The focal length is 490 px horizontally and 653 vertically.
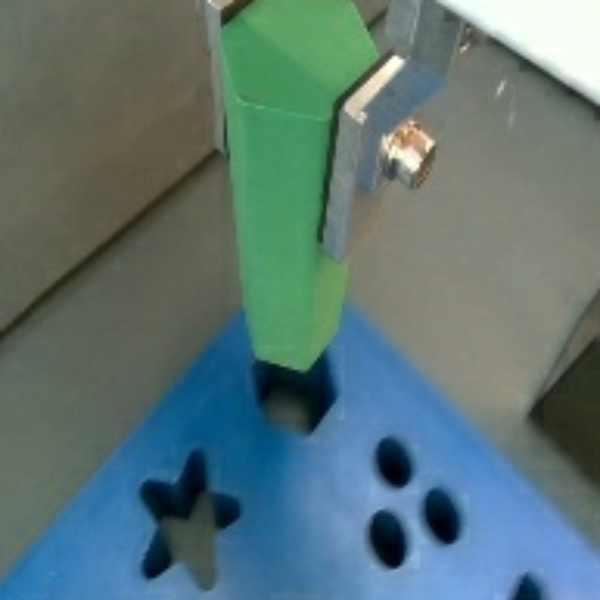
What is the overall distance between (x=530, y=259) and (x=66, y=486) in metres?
0.327

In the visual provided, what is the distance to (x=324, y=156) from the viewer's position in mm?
119

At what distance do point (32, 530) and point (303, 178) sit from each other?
0.743ft

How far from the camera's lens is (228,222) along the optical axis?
0.351 m

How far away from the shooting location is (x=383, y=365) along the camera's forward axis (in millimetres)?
258

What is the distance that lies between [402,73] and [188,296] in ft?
0.780

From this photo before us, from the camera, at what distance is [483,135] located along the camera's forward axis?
0.414 meters

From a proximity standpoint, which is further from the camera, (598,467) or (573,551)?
(598,467)

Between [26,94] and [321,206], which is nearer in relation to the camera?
[321,206]

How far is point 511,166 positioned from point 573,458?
183mm

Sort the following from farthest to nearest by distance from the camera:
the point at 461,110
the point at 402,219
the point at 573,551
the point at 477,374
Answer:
the point at 461,110 > the point at 402,219 > the point at 477,374 > the point at 573,551

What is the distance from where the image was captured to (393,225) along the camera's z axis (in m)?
0.364

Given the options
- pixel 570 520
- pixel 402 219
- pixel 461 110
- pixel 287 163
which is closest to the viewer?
pixel 287 163

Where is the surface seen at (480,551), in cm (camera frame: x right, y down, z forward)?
(7.9, 8.3, 22.4)

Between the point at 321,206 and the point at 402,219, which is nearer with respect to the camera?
the point at 321,206

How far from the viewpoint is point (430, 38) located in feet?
0.326

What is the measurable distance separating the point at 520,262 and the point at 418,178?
27.5 cm

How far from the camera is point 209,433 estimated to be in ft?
0.768

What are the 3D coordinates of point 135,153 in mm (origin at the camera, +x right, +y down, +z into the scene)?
(-116, -78, 334)

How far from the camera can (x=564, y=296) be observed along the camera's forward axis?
0.351m

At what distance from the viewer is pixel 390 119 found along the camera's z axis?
0.111 metres

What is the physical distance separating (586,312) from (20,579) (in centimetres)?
34.7

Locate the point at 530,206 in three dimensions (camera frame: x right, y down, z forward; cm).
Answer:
(17.6, -5.4, 38.4)
